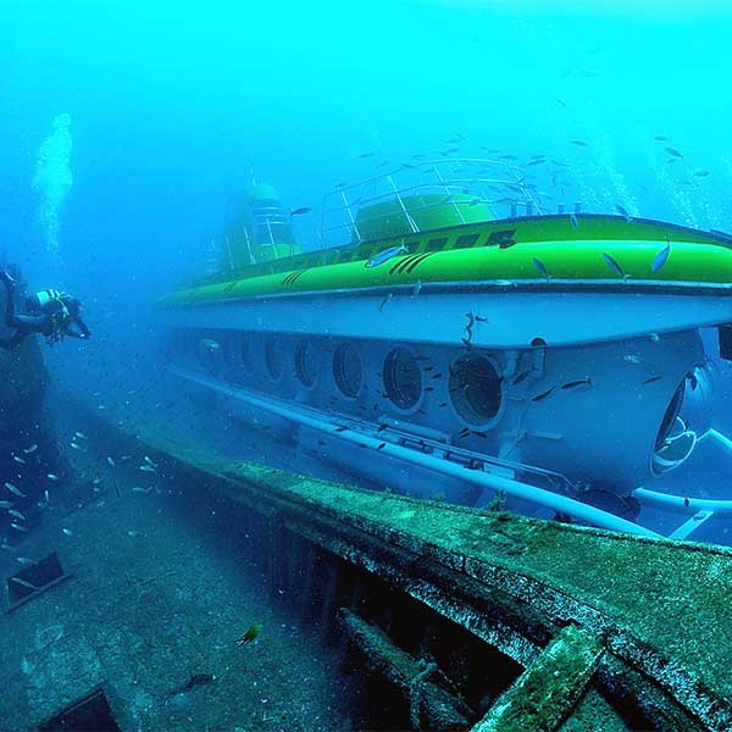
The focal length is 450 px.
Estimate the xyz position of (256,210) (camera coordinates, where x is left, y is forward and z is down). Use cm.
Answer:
(332, 1369, -473)

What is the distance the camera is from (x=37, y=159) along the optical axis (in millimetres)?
61781

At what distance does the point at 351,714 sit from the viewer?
218 centimetres

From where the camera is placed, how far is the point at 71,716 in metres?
3.08

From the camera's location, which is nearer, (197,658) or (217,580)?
(197,658)

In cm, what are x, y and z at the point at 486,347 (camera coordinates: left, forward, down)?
(-115, 430, -18)

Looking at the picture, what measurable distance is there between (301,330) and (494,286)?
3.48 m

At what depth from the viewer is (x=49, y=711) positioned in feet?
10.4

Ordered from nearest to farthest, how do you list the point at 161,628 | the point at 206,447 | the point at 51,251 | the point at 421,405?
the point at 161,628 → the point at 421,405 → the point at 206,447 → the point at 51,251

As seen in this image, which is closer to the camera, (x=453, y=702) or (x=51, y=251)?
(x=453, y=702)

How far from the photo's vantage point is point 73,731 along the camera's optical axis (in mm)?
3021

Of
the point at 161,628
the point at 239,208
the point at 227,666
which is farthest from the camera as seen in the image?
the point at 239,208

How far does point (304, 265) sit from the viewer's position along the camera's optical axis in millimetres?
7988

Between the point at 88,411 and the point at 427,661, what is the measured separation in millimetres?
13723

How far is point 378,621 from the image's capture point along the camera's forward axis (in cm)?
233

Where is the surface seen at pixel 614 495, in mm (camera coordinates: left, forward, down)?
(-2523, 4570, 1320)

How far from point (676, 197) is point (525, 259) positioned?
8388 centimetres

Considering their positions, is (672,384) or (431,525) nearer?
(431,525)

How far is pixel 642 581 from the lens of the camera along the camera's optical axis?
5.12 ft

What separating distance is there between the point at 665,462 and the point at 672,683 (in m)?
4.30

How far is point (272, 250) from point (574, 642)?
12136 millimetres

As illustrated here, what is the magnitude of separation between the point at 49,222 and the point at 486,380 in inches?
2761

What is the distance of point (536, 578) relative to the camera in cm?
165
